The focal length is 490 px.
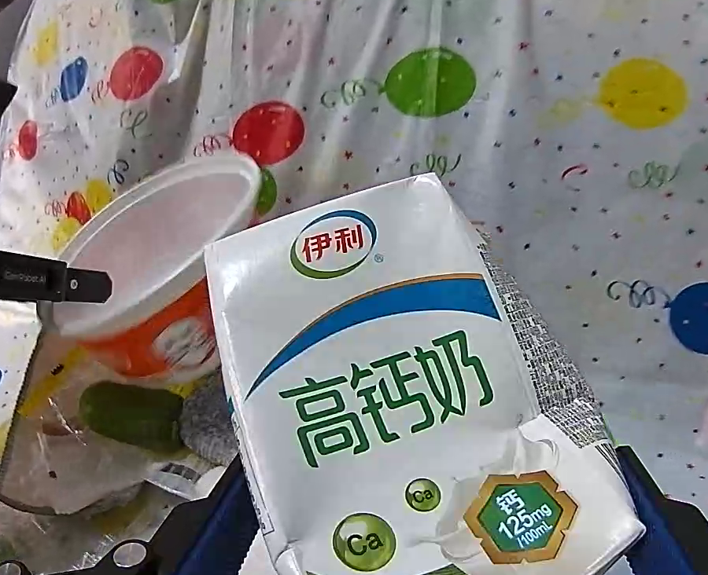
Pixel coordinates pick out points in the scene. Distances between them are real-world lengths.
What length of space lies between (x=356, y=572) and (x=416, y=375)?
4.1cm

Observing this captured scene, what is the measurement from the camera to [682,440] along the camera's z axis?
0.767 ft

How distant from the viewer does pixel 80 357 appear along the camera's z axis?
286mm

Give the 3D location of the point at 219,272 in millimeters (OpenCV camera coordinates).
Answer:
(-32, -4, 115)

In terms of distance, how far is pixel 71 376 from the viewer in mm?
271

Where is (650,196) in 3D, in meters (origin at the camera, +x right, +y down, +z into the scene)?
(0.161, -0.054, 0.230)

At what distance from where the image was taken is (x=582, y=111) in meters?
0.234

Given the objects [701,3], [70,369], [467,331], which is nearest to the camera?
[467,331]

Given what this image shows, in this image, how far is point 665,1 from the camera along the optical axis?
0.198m

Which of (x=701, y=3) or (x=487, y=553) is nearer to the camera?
(x=487, y=553)

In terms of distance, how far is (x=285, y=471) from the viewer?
0.295ft

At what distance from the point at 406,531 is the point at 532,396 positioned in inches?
1.50

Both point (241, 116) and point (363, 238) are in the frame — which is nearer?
point (363, 238)

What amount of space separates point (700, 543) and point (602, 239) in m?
0.213

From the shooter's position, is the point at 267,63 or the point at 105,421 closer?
the point at 105,421

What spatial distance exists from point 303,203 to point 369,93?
0.079 m

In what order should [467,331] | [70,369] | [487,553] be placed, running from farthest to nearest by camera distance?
[70,369] > [467,331] > [487,553]

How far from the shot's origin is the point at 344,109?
0.922 ft

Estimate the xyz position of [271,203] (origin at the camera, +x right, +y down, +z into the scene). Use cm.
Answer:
(-5.4, -5.4, 31.0)

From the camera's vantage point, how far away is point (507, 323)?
10.3cm

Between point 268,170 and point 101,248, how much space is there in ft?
0.390

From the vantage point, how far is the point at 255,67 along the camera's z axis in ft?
0.949

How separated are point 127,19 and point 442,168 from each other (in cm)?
26.0
